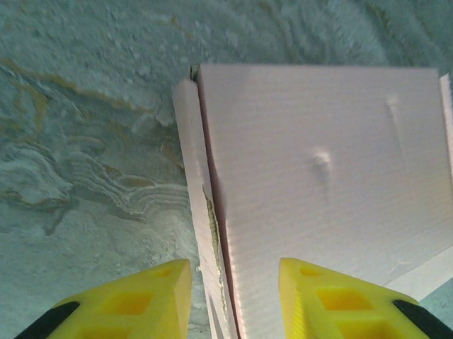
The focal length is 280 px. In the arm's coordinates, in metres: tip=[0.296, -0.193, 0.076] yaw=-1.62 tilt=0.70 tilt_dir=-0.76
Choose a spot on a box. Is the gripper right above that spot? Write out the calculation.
Box: at (318, 165)
Where the gripper would land: (179, 243)
Offset right in the picture ≈ 0.063 m
Offset up in the picture ≈ 0.040 m
Picture right, in the arm's axes = (cos(yaw), sin(yaw)) = (cos(-1.62), sin(-1.62)) = (-0.049, -0.999)
Picture up, in the arm's axes = (-sin(yaw), cos(yaw)) = (0.999, -0.049)
Move = offset right × picture right + offset up × picture up = 0.063 × (-0.049, -0.999) + 0.040 × (0.999, -0.049) = (0.037, -0.065) m
New position = tip + move = (0.296, -0.193) + (0.037, -0.065) = (0.333, -0.258) m
Length of the move = √(0.037² + (-0.065)²) = 0.075 m
Lined up (within 0.02 m)? 0.075 ≥ 0.02, so no
